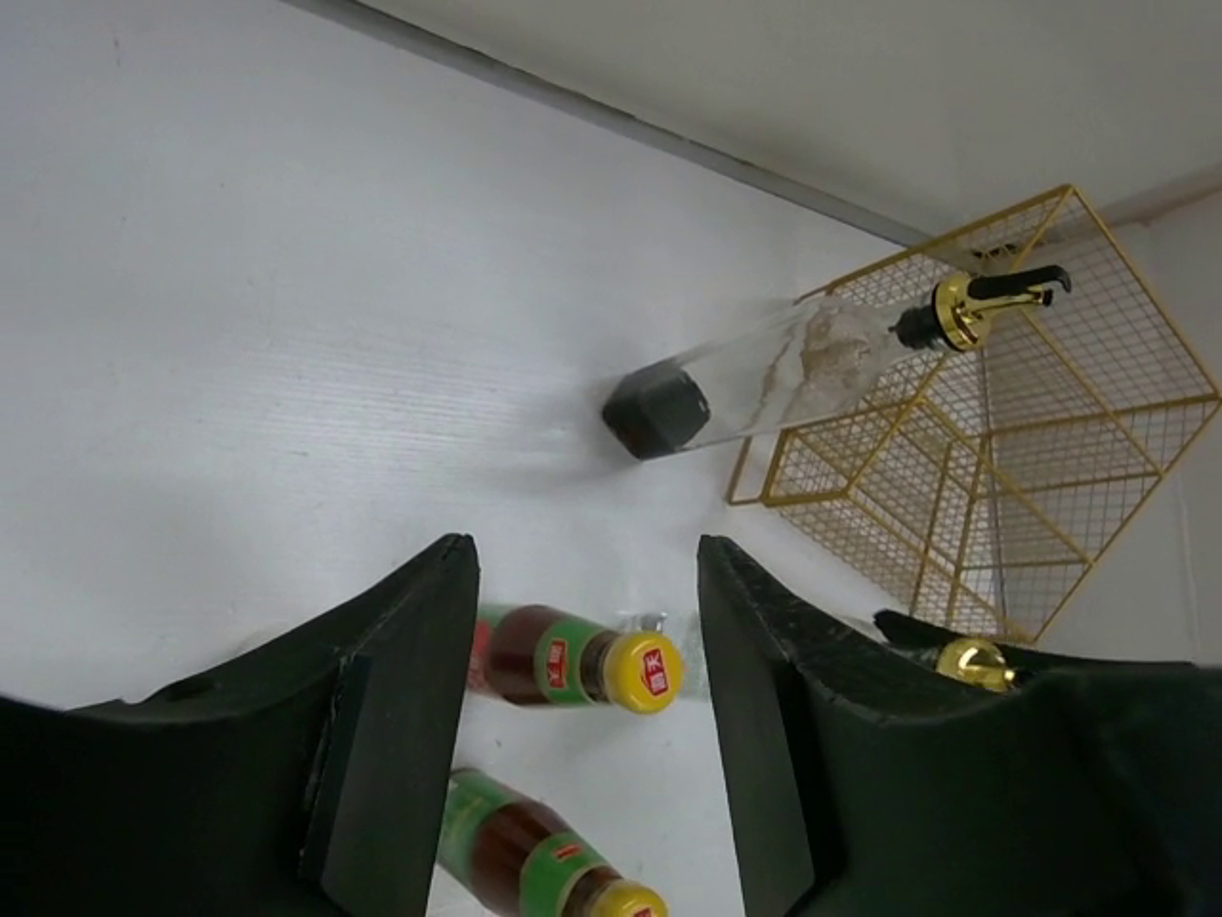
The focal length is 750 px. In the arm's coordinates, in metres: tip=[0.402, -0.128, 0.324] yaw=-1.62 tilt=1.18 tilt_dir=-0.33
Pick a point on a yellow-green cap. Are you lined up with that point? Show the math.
Yellow-green cap: at (642, 669)
Where the gripper would land if lowered straight down: (285, 598)
Gap right in the image ≈ 0.103 m
Gap up in the image ≈ -0.032 m
Image right, in the arm's axes = (cos(yaw), sin(yaw)) = (cos(-1.62), sin(-1.62)) = (-0.049, -0.999)
Image up, in the arm's axes = (-sin(yaw), cos(yaw)) = (0.999, -0.049)
Move = gap right * image right + gap up * image up = 0.103 * (-0.049, -0.999) + (-0.032) * (0.999, -0.049) = (-0.037, -0.101) m
Goal = tip + move = (0.402, -0.128) + (-0.037, -0.101) = (0.365, -0.229) m
Length of the move = sqrt((-0.037)^2 + (-0.101)^2) = 0.108 m
Lined up (within 0.02 m)? 0.108 >= 0.02, so no
